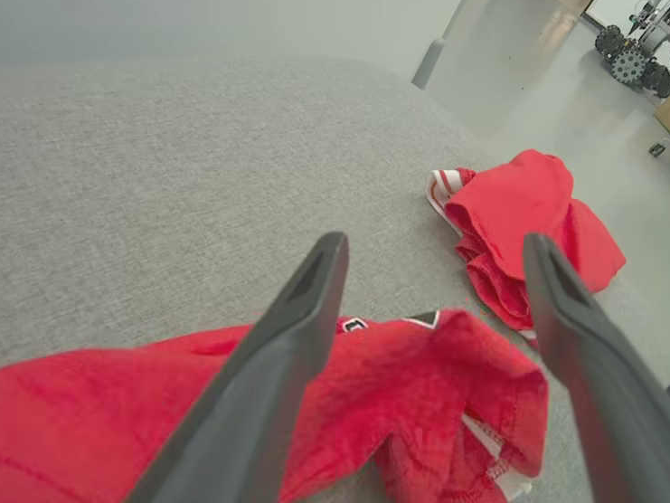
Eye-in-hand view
- lens-to-point <98, 426> distance: 5.9 inches
- distance camera to point <50, 194>: 9.3 inches
- point <604, 153> range from camera: 69.9 inches
- point <136, 454> range from camera: 5.9 inches
- point <155, 256> camera distance: 9.0 inches
- distance camera to the garment at <404, 388>: 6.6 inches
- point <77, 54> / the garment at <404, 388> distance: 24.7 inches
